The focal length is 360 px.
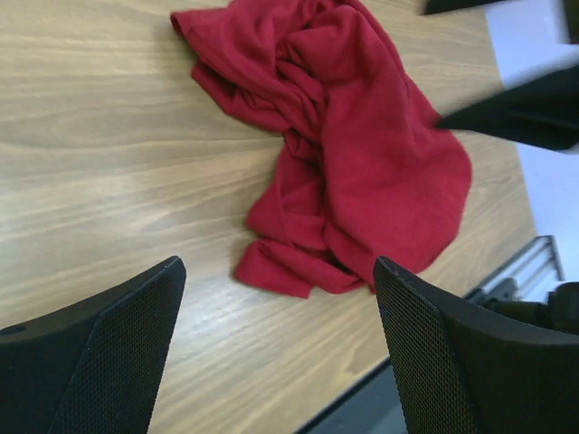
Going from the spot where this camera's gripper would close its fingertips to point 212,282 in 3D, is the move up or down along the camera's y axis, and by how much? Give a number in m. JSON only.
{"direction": "down", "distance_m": 0.024}

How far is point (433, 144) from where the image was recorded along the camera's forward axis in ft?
0.975

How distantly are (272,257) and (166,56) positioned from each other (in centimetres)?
16.1

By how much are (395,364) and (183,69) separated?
0.777 feet

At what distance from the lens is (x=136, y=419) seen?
0.345ft

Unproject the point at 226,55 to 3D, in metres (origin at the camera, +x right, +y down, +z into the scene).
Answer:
(-0.043, -0.110, 0.234)

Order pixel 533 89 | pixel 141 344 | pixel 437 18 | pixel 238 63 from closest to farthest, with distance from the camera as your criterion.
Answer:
1. pixel 141 344
2. pixel 533 89
3. pixel 238 63
4. pixel 437 18

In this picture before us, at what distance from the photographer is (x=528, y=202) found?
0.650 metres

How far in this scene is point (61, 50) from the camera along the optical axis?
20.7cm

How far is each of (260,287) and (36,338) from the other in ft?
0.673

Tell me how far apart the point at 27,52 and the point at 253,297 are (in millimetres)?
205

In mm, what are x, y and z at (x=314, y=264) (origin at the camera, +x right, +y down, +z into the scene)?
(17, 32, 264)

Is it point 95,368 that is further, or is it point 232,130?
point 232,130

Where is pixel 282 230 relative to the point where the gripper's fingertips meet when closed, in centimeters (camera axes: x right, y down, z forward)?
(0.0, -1.2, 10.7)

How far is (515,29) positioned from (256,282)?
690mm

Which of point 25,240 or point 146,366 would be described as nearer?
point 146,366

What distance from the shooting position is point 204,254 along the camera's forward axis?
24.6 cm

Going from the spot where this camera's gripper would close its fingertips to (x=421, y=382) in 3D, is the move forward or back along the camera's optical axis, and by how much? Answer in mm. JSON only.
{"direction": "back", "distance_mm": 51}

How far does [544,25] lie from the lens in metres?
0.604

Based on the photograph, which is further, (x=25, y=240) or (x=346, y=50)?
(x=346, y=50)

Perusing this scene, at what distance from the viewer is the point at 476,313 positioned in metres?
0.086

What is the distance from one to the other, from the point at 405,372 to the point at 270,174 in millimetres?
205

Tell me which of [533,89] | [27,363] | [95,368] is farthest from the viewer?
[533,89]

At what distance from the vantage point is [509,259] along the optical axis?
0.565 m

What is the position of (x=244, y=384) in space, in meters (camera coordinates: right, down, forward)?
(-0.034, 0.117, 0.252)

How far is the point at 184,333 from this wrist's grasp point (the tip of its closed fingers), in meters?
0.117

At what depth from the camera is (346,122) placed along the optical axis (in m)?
0.265
